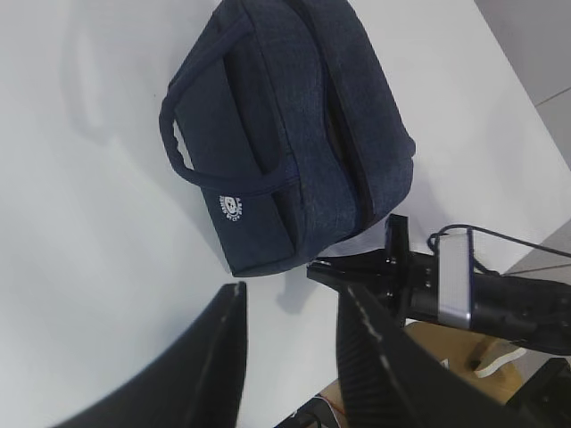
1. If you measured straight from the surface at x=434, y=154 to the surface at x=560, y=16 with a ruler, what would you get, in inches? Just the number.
13.9
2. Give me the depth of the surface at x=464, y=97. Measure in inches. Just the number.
27.0
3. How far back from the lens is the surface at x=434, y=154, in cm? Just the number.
63.2
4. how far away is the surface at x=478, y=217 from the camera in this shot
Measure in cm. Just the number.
63.5
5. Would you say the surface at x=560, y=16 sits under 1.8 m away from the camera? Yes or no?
Yes
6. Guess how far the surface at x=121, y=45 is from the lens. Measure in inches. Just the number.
18.9
